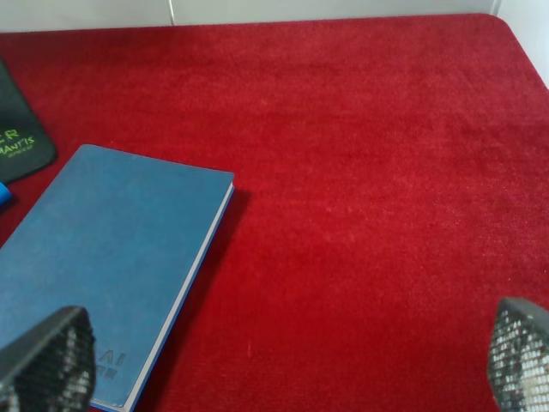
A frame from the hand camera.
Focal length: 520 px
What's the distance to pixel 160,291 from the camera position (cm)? 39.2 centimetres.
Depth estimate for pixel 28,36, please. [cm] 64.5 centimetres.
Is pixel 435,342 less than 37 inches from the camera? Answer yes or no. Yes.
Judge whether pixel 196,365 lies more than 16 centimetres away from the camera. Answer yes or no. Yes.
